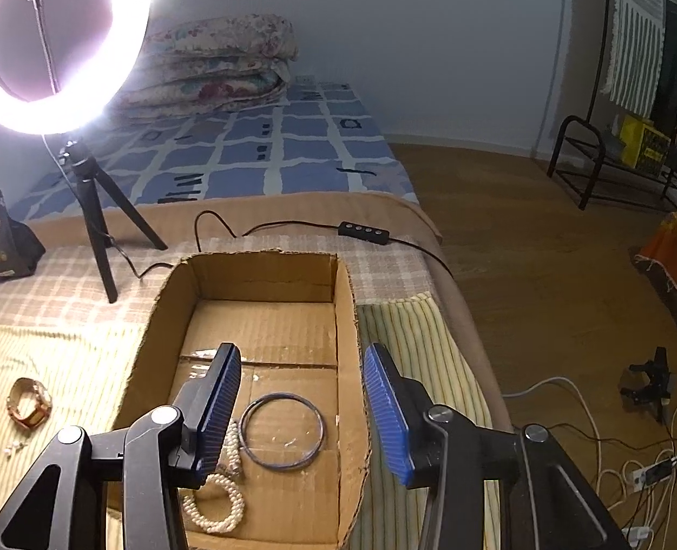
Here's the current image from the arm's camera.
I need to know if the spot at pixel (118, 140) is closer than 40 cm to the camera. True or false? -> false
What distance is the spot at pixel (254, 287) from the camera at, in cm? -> 34.2
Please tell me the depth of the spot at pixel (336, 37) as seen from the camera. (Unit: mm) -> 1209
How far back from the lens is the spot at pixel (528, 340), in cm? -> 75.0
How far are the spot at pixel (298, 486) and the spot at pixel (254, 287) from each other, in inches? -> 8.0
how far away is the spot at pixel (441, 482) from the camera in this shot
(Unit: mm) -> 60
